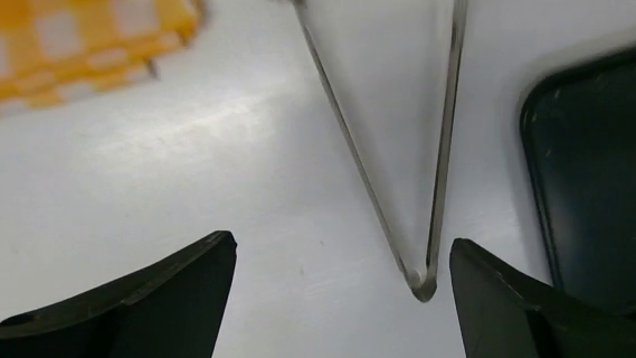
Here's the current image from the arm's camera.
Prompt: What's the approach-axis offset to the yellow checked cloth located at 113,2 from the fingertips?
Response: 7.6 in

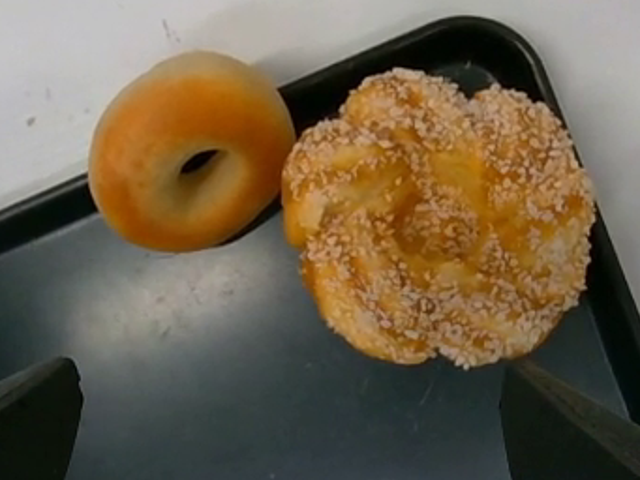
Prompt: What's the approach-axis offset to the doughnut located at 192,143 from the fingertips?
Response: 6.1 in

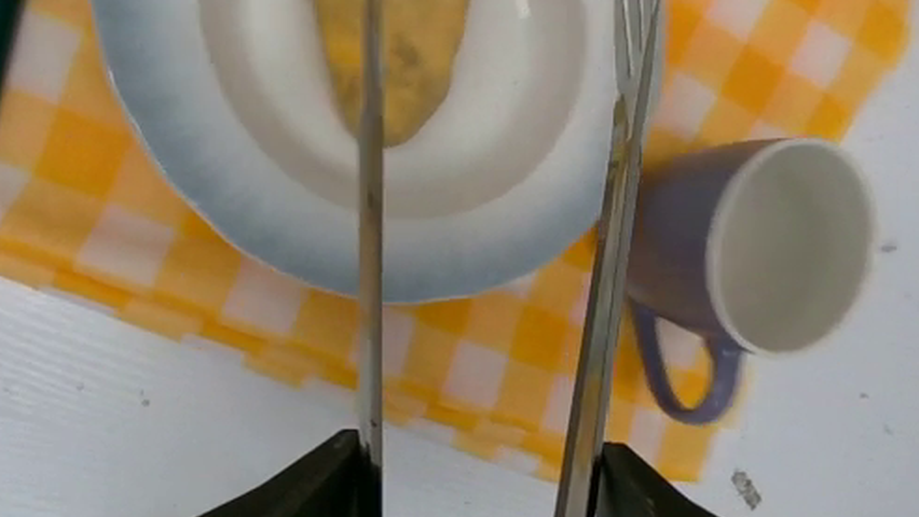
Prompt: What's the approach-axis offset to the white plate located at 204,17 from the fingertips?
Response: 6.3 in

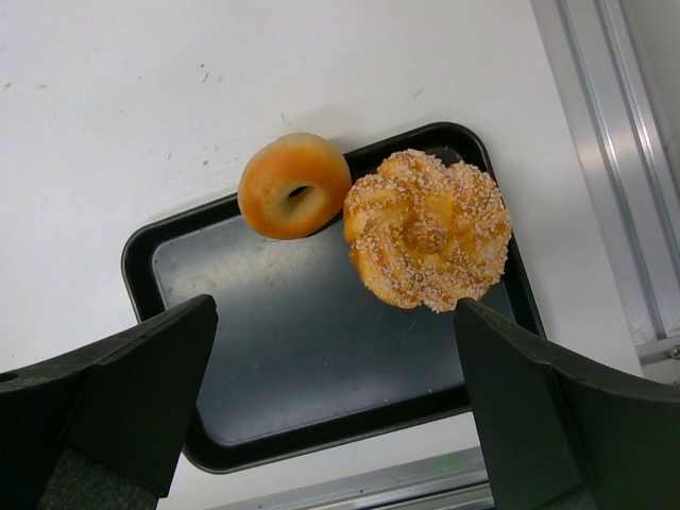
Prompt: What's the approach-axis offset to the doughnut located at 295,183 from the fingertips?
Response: 6.3 in

